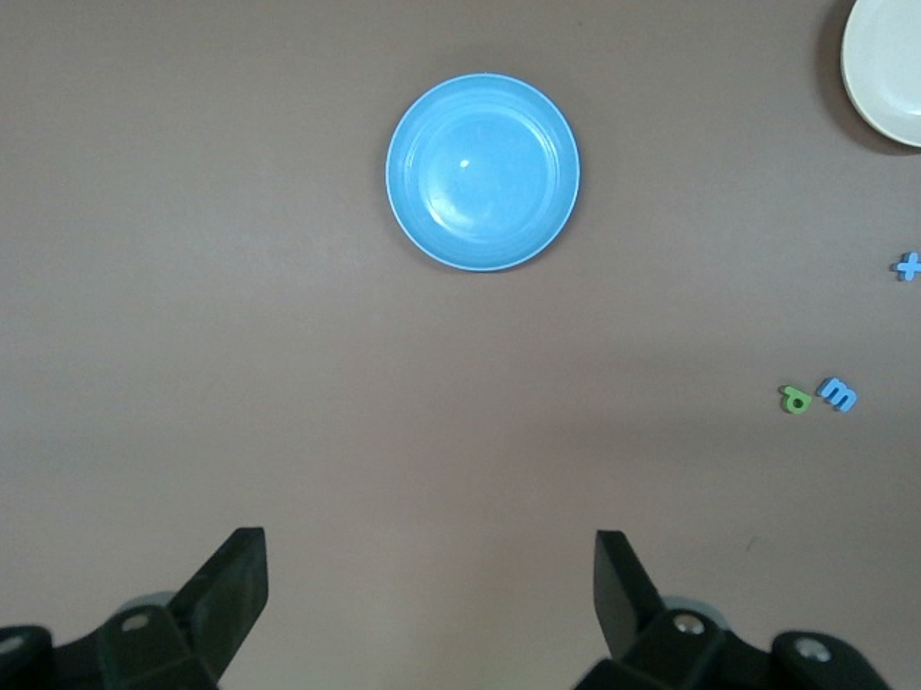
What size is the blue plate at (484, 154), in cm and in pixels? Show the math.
True span ≈ 19.8 cm
Edges: (414, 241), (552, 102)
Apparent span = √((552 - 414)² + (241 - 102)²) = 196 px
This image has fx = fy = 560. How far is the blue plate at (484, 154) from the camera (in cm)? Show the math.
Depth = focal length · true span / apparent span = 560 · 19.8 / 196 = 56.6 cm
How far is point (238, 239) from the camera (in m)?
0.610
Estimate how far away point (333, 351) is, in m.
0.621
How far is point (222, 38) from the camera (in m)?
0.588
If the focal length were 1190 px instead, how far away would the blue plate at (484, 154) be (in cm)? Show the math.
Depth = focal length · true span / apparent span = 1190 · 19.8 / 196 = 120.2 cm
